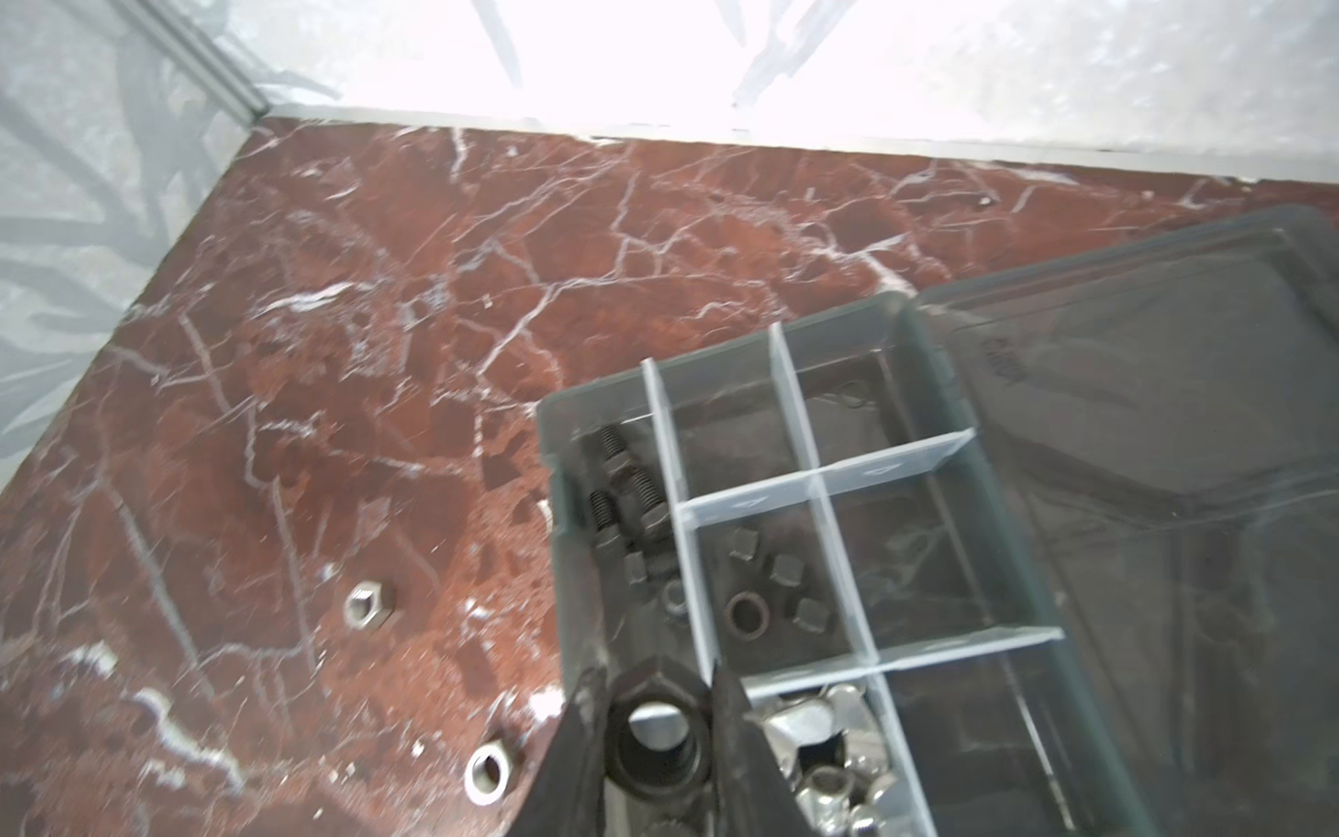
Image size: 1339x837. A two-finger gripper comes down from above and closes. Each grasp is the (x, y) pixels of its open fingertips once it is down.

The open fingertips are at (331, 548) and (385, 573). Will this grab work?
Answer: No

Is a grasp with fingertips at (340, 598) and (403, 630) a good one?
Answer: Yes

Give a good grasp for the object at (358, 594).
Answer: [[365, 649], [383, 565]]

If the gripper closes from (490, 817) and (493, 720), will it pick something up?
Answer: Yes

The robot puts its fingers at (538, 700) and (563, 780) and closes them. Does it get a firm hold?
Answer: No

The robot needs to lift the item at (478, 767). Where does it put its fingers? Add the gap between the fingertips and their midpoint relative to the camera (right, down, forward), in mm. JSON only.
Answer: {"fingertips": [[487, 718], [510, 822]], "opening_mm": 45, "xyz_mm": [-79, 167, 243]}

